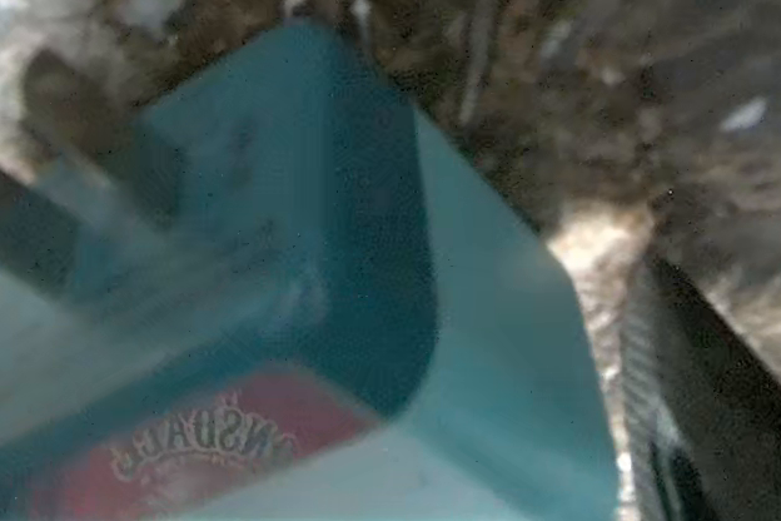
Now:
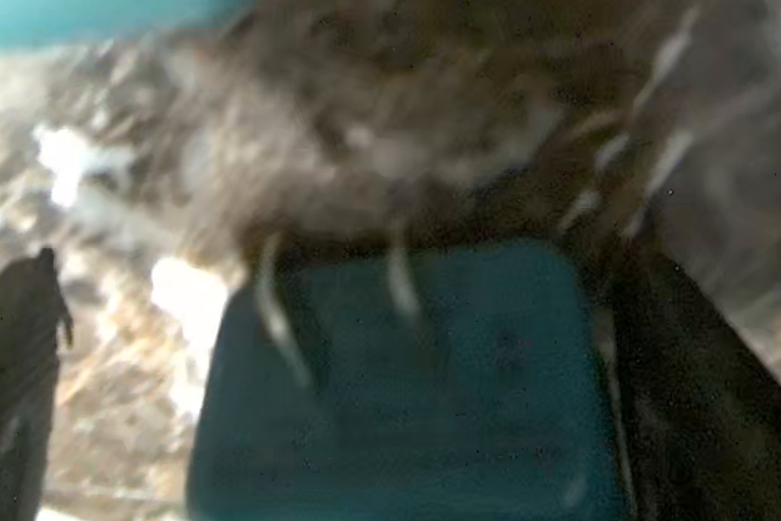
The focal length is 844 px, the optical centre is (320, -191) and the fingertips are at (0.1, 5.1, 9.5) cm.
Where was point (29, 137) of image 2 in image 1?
out of view
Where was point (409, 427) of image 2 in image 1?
[135, 286]
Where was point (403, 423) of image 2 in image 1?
[130, 284]
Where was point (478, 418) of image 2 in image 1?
[202, 248]
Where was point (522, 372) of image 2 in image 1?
[250, 177]
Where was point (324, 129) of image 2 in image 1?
out of view
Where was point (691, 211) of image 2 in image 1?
out of view
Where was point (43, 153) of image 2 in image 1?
out of view
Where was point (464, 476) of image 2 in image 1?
[182, 320]
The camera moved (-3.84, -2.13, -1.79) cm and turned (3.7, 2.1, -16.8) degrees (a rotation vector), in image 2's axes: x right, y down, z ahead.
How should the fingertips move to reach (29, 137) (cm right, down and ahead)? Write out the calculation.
Match in image 1: out of view, so can't triangulate
Depth ≈ 9.7 cm
Right of the camera ≈ -3.3 cm
Down from the camera ≈ 3.5 cm
Offset = (right, down, depth) − fingertips = (-3.3, 3.5, 9.7) − (0.1, 5.1, 9.5) = (-3.4, -1.6, 0.2) cm
Between the fingers? maybe
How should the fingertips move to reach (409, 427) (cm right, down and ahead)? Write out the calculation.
Match in image 1: (135, 286)
Lens distortion: small
With the camera's turn undone = (135, 286) rotated by (-3.7, -2.1, 16.8) degrees = (-50, 283)
Parallax in x = -50 − 409 = -459 px
Pixels from centre = -50 − 320 = -370 px
Depth = (focal length × move right − pixels from centre × move ahead) ÷ parallax = (844 × (-3.84) − (-370) × (-1.79)) ÷ (-459) = (-3240.96 − 662.3) ÷ (-459) = -3903.26 ÷ (-459) = 8.5 cm
Right of the camera ≈ 0.9 cm
Down from the camera ≈ 5.8 cm
Offset = (right, down, depth) − fingertips = (0.9, 5.8, 8.5) − (0.1, 5.1, 9.5) = (0.8, 0.7, -1.0) cm
Between the fingers? yes
